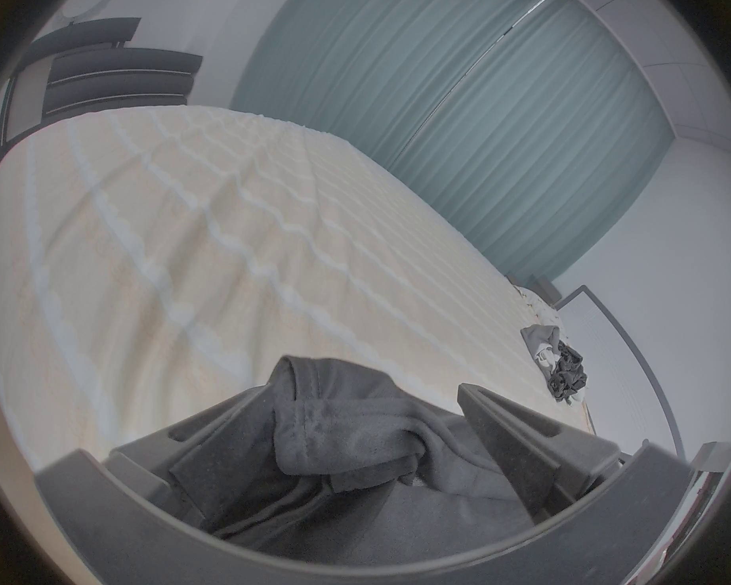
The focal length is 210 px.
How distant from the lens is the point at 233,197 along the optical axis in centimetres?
19.9

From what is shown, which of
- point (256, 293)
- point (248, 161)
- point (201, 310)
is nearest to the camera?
point (201, 310)

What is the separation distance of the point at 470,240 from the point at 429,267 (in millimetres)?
1383

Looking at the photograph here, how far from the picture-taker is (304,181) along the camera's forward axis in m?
0.33

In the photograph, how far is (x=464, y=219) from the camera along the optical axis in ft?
4.80

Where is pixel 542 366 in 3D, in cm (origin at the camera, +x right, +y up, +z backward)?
(57.0, -24.0, -51.5)

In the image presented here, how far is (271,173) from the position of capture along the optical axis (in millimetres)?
286

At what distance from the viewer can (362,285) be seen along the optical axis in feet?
0.79

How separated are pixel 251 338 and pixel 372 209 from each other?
385 millimetres

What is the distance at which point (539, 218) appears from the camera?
1.24 m

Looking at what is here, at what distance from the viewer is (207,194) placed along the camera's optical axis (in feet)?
0.57

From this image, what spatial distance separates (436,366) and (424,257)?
26.8 centimetres

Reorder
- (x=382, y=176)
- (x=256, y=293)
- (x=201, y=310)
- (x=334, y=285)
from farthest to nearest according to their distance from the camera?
(x=382, y=176), (x=334, y=285), (x=256, y=293), (x=201, y=310)

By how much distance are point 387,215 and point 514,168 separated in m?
1.40

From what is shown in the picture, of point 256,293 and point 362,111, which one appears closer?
point 256,293

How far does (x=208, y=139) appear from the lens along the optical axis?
0.25m

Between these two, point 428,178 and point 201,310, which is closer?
point 201,310

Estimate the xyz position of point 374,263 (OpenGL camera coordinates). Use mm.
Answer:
(12, 41, -288)

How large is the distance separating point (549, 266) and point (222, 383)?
215.5cm

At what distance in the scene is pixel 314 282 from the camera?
0.20 m

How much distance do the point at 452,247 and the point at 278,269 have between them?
2.181ft

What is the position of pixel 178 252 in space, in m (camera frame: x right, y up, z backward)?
(-0.145, 0.030, -0.123)

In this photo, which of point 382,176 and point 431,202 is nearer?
point 382,176
